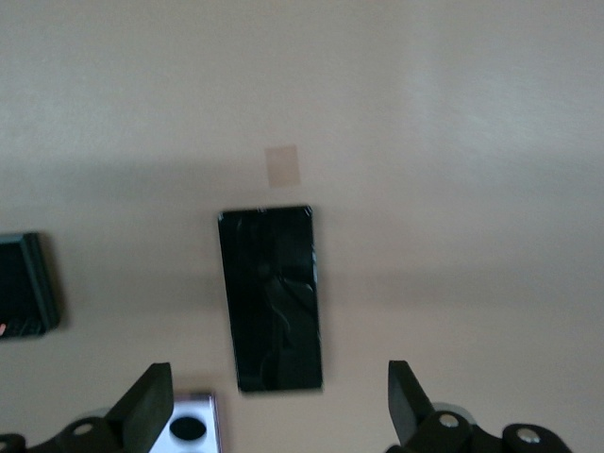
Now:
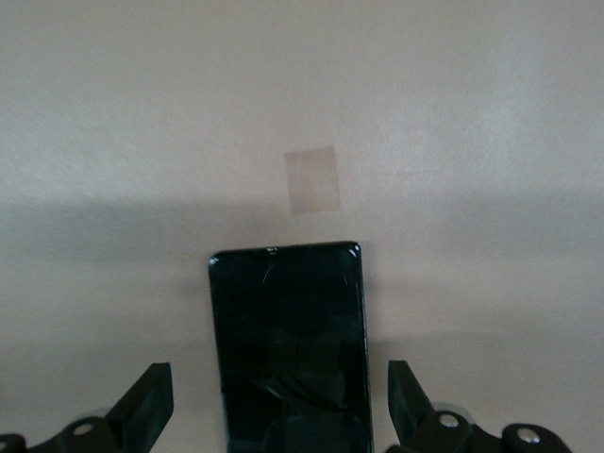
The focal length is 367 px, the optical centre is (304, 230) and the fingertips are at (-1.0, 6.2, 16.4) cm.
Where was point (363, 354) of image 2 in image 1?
[315, 282]
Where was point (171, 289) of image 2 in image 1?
[188, 233]
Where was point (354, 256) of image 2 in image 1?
[308, 216]
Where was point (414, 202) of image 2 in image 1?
[347, 180]
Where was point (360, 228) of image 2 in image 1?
[313, 196]
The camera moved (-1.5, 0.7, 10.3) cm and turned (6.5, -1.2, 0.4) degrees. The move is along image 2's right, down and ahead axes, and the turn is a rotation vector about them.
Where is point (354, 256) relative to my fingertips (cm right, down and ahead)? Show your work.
Same point in image 1: (308, 216)
Lens distortion: small
Without the rotation = (308, 216) rotated by (-6.5, 1.2, -0.4) degrees = (316, 258)
Parallax in x = 316 - 354 = -38 px
Pixels from centre = 316 - 304 = 12 px
Depth = (focal length * move right - pixels from centre * move ahead) / parallax = (367 * (-1.5) - 12 * 10.3) / (-38) = (-550.5 - 123.6) / (-38) = -674.1 / (-38) = 17.7 cm
Right of the camera = (x - centre x) * depth / focal length = (354 - 304) * 17.7 / 367 = 2.4 cm
Down from the camera = (y - centre y) * depth / focal length = (256 - 230) * 17.7 / 367 = 1.3 cm
Offset = (right, down, depth) - fingertips = (2.4, 1.3, 17.7) - (-1.0, 6.2, 16.4) = (3.4, -4.9, 1.3) cm
Between the fingers? no
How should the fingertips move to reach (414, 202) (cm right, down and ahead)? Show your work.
Same point in image 1: (347, 180)
Lens distortion: small
Without the rotation = (347, 180) rotated by (-6.5, 1.2, -0.4) degrees = (354, 222)
Parallax in x = 354 - 414 = -60 px
Pixels from centre = 354 - 304 = 50 px
Depth = (focal length * move right - pixels from centre * move ahead) / parallax = (367 * (-1.5) - 50 * 10.3) / (-60) = (-550.5 - 515) / (-60) = -1065.5 / (-60) = 17.8 cm
Right of the camera = (x - centre x) * depth / focal length = (414 - 304) * 17.8 / 367 = 5.3 cm
Down from the camera = (y - centre y) * depth / focal length = (202 - 230) * 17.8 / 367 = -1.4 cm
Offset = (right, down, depth) - fingertips = (5.3, -1.4, 17.8) - (-1.0, 6.2, 16.4) = (6.3, -7.6, 1.4) cm
Between the fingers? no
